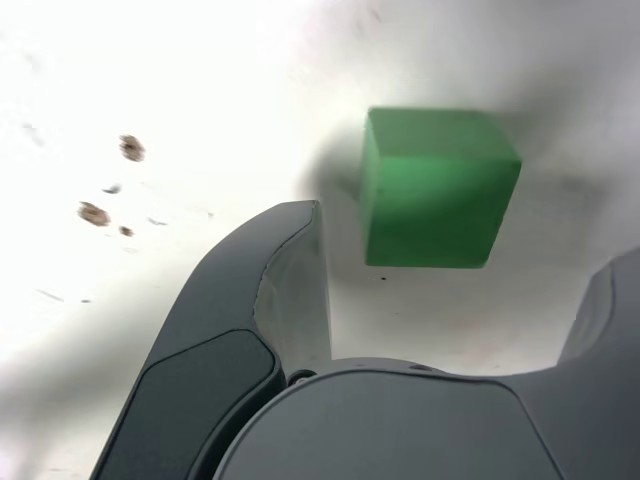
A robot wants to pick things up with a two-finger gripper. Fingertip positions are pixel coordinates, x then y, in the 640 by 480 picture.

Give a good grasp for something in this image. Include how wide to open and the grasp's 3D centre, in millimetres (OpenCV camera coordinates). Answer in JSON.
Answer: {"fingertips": [[327, 178], [529, 131]], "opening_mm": 67, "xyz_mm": [36, -29, 131]}

